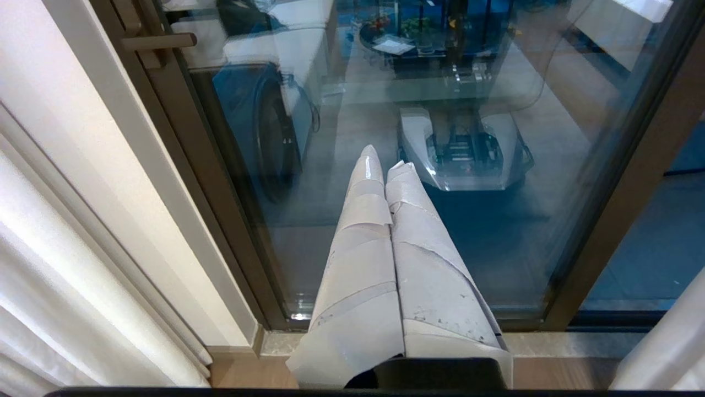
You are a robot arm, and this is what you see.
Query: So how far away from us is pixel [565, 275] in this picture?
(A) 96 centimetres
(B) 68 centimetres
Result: (A) 96 centimetres
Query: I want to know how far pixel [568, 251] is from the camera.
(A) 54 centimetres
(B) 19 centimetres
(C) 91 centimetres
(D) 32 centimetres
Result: (C) 91 centimetres
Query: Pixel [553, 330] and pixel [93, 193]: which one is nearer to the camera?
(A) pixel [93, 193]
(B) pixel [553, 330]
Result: (A) pixel [93, 193]
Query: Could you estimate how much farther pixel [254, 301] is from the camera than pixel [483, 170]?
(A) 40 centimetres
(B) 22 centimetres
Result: (A) 40 centimetres
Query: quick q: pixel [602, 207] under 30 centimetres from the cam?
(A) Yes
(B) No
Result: (B) No
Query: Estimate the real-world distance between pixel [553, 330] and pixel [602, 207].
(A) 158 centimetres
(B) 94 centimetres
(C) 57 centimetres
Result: (C) 57 centimetres
